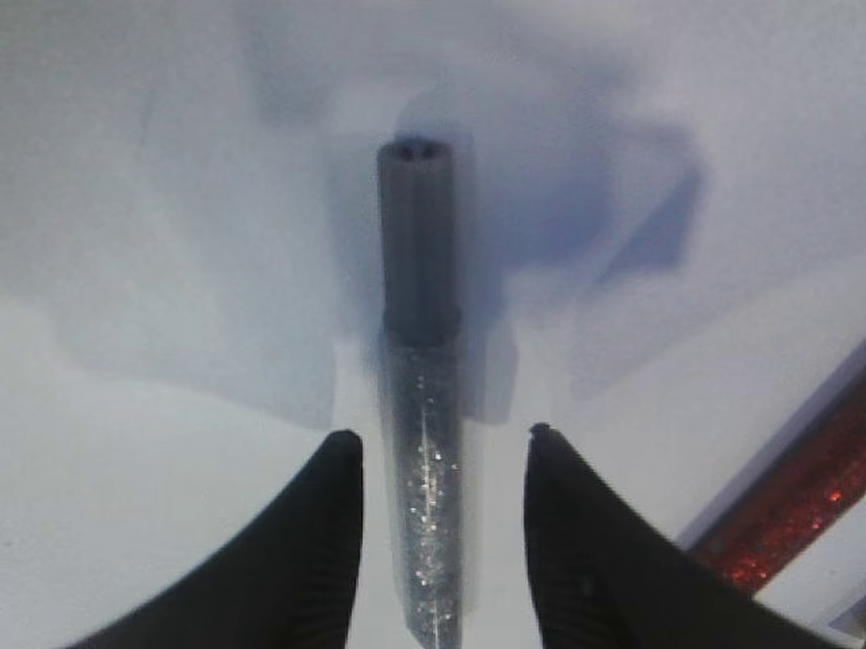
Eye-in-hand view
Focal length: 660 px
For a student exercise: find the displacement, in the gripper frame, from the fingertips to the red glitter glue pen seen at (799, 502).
75 mm to the right, 18 mm down and 18 mm forward
